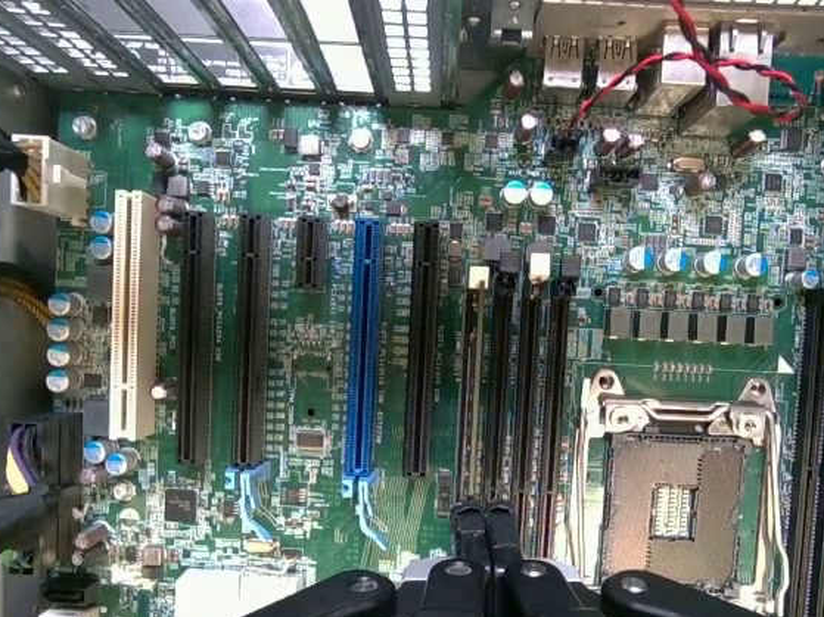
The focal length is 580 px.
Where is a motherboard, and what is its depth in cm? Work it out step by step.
Position in the image: (357, 320)
Opposite edges: (52, 386), (804, 334)
Span in pixels = sqrt((804 - 52)^2 + (386 - 334)^2) = 754 px
Physical span: about 27.1 cm
Depth = focal length * physical span / span in pixels = 580 * 27.1 / 754 = 20.8 cm
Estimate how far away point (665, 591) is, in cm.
10.2
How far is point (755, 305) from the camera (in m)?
0.21
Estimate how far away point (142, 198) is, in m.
0.20
